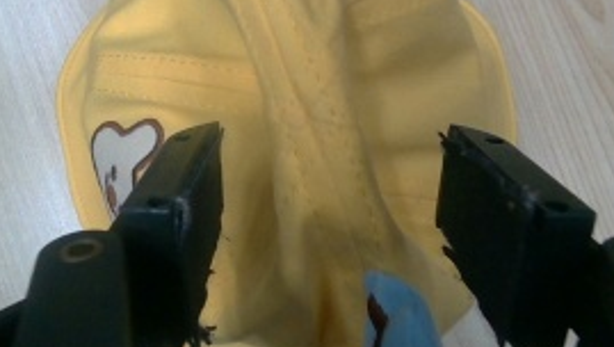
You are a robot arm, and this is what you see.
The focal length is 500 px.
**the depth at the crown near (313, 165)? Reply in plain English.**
In camera coordinates, the crown near (313, 165) has a depth of 3.6 inches.

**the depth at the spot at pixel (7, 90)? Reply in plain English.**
In camera coordinates, the spot at pixel (7, 90) has a depth of 8.4 inches.

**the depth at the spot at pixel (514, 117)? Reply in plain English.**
In camera coordinates, the spot at pixel (514, 117) has a depth of 9.6 inches.

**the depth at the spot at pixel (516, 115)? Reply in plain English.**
In camera coordinates, the spot at pixel (516, 115) has a depth of 9.6 inches.

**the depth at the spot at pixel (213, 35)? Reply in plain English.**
In camera coordinates, the spot at pixel (213, 35) has a depth of 5.3 inches.

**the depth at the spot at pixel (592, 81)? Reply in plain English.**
In camera coordinates, the spot at pixel (592, 81) has a depth of 9.8 inches.

